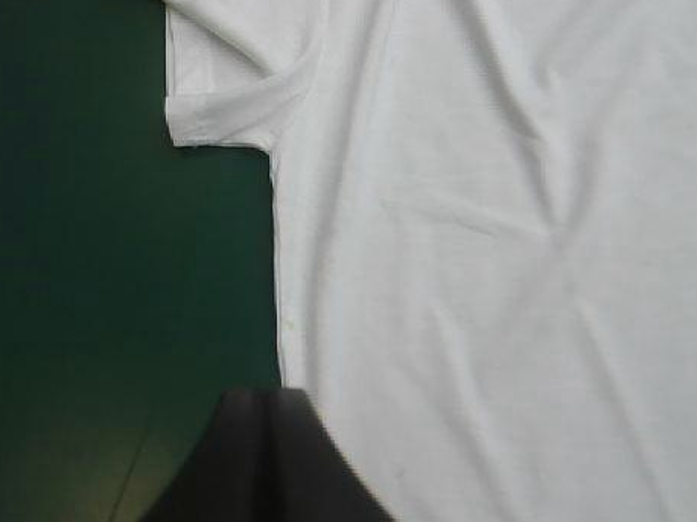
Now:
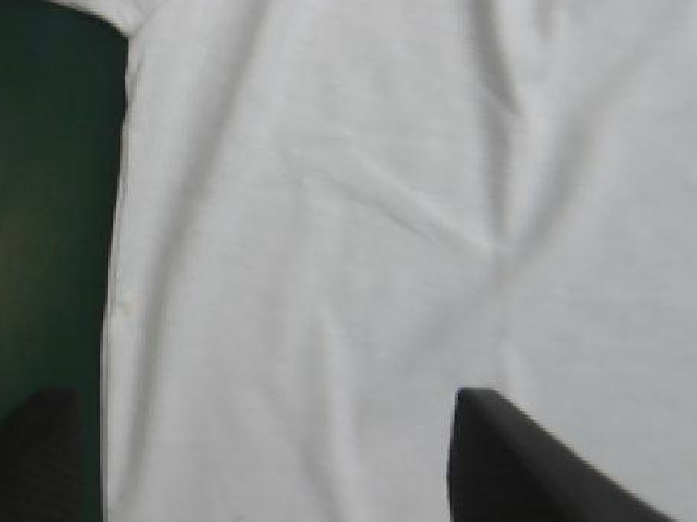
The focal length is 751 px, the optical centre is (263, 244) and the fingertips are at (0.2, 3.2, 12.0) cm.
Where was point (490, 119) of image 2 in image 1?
[522, 149]
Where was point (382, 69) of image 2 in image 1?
[439, 135]
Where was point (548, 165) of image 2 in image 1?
[573, 168]
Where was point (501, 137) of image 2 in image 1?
[533, 158]
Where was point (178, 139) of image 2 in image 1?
[310, 205]
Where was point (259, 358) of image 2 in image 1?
[392, 343]
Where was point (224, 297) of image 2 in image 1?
[359, 304]
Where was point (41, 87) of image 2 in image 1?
[218, 196]
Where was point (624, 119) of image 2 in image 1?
[620, 128]
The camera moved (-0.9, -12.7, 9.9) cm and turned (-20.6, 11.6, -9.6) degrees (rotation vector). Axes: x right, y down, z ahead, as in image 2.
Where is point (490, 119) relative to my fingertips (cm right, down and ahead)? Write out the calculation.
In image 1: (522, 149)
Lens distortion: small
Without the rotation = (522, 149) rotated by (20.6, -11.6, 9.6) degrees = (414, -101)
Shift in y = -101 − 119 = -220 px
Pixels from centre = -101 − 244 = -345 px
Depth = (focal length × move down − pixels from centre × move ahead) ÷ shift = (751 × (-12.7) − (-345) × 9.9) ÷ (-220) = (-9537.7 − (-3415.5)) ÷ (-220) = -6122.2 ÷ (-220) = 27.8 cm
Right of the camera = (x − centre x) × depth ÷ focal length = (490 − 263) × 27.8 ÷ 751 = 8.4 cm
Down from the camera = (y − centre y) × depth ÷ focal length = (119 − 244) × 27.8 ÷ 751 = -4.6 cm
From the fingertips = (right, down, depth) − fingertips = (8.4, -4.6, 27.8) − (0.2, 3.2, 12.0) = (8.2, -7.8, 15.8) cm
Would closing now pinch that exact spot? no
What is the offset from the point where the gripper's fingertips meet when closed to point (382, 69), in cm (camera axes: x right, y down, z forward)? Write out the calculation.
In image 1: (439, 135)
Lens distortion: small
Without the rotation = (439, 135) rotated by (20.6, -11.6, 9.6) degrees = (335, -138)
Shift in y = -138 − 69 = -207 px
Pixels from centre = -138 − 244 = -382 px
Depth = (focal length × move down − pixels from centre × move ahead) ÷ shift = (751 × (-12.7) − (-382) × 9.9) ÷ (-207) = (-9537.7 − (-3781.8)) ÷ (-207) = -5755.9 ÷ (-207) = 27.8 cm
Right of the camera = (x − centre x) × depth ÷ focal length = (382 − 263) × 27.8 ÷ 751 = 4.4 cm
Down from the camera = (y − centre y) × depth ÷ focal length = (69 − 244) × 27.8 ÷ 751 = -6.5 cm
From the fingertips = (right, down, depth) − fingertips = (4.4, -6.5, 27.8) − (0.2, 3.2, 12.0) = (4.2, -9.7, 15.8) cm
Would closing now pinch that exact spot? no
